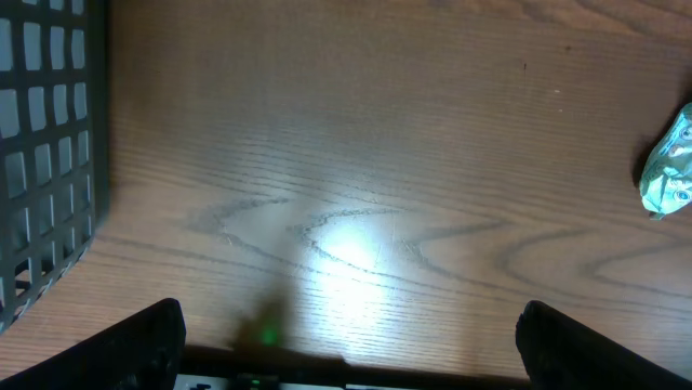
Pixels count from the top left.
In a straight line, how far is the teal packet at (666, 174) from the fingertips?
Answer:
About 344 millimeters.
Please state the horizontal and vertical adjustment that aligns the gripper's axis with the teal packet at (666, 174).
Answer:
273 millimeters right and 43 millimeters down.
